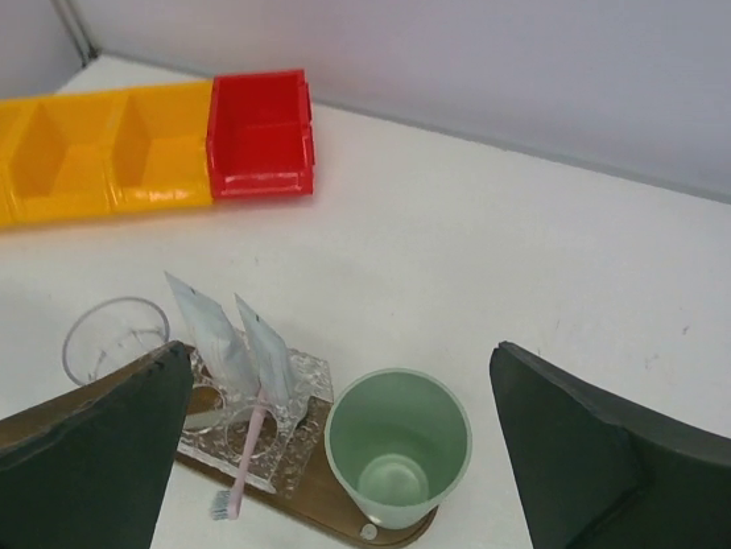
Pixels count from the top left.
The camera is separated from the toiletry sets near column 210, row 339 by 34.4 cm.
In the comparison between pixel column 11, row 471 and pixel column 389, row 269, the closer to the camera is pixel column 11, row 471.
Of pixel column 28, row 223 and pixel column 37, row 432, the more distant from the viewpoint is pixel column 28, row 223.
